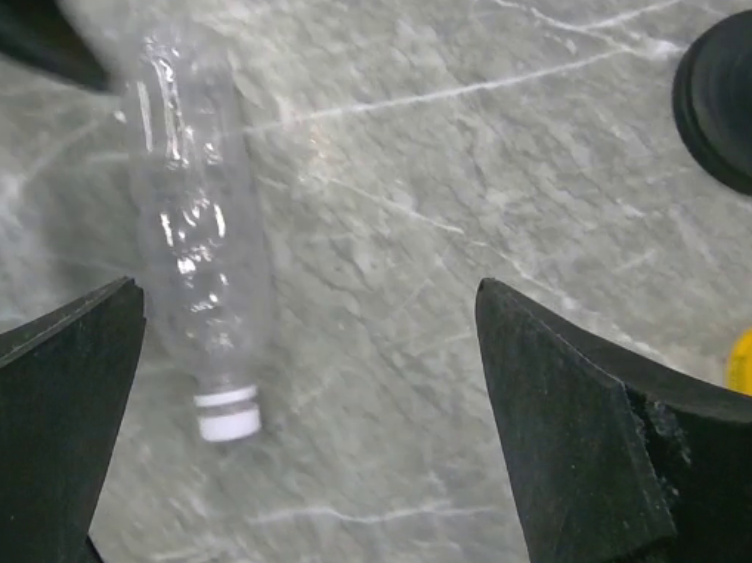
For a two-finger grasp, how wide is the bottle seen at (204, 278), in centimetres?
roughly 7.3 centimetres

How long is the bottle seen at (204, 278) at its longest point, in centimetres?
Estimated 24.6 centimetres.

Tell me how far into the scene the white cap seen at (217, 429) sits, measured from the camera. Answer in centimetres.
29.4 centimetres or so.

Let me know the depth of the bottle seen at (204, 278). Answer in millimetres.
335 millimetres or so.

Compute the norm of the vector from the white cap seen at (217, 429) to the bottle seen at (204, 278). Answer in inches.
They're about 3.3 inches apart.

